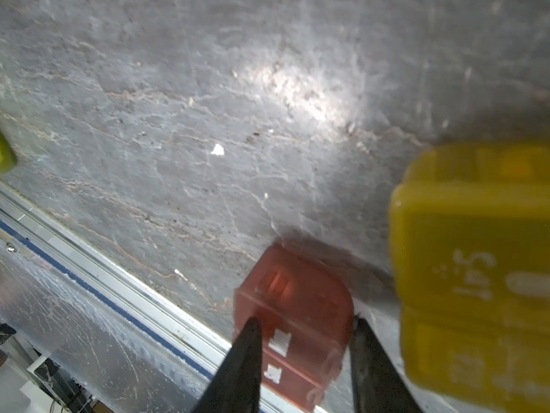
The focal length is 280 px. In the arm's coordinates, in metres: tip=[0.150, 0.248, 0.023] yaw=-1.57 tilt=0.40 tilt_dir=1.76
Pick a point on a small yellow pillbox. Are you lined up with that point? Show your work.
Small yellow pillbox: at (531, 274)
Going straight down, the gripper lands at: (312, 329)
Gap right in the image ≈ 0.042 m
Gap up in the image ≈ 0.054 m
Image right, in the arm's axes = (cos(yaw), sin(yaw)) = (cos(-1.57), sin(-1.57)) = (0.001, -1.000)
Image up, in the arm's axes = (-sin(yaw), cos(yaw)) = (1.000, 0.001)
Move = gap right × image right + gap up × image up = 0.042 × (0.001, -1.000) + 0.054 × (1.000, 0.001) = (0.054, -0.042) m
New position = tip + move = (0.150, 0.248) + (0.054, -0.042) = (0.204, 0.206) m
Distance to move = √(0.054² + (-0.042)²) = 0.068 m
Lined up (within 0.02 m)? 0.068 ≥ 0.02, so no
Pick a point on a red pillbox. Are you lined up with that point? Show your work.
Red pillbox: at (296, 308)
Going straight down, the gripper lands at: (312, 329)
Gap right in the image ≈ -0.006 m
Gap up in the image ≈ 0.006 m
Image right, in the arm's axes = (cos(yaw), sin(yaw)) = (cos(-1.57), sin(-1.57)) = (0.001, -1.000)
Image up, in the arm's axes = (-sin(yaw), cos(yaw)) = (1.000, 0.001)
Move = gap right × image right + gap up × image up = -0.006 × (0.001, -1.000) + 0.006 × (1.000, 0.001) = (0.006, 0.006) m
New position = tip + move = (0.150, 0.248) + (0.006, 0.006) = (0.156, 0.254) m
Distance to move = √(0.006² + 0.006²) = 0.008 m
Lined up (within 0.02 m)? 0.008 < 0.02, so yes
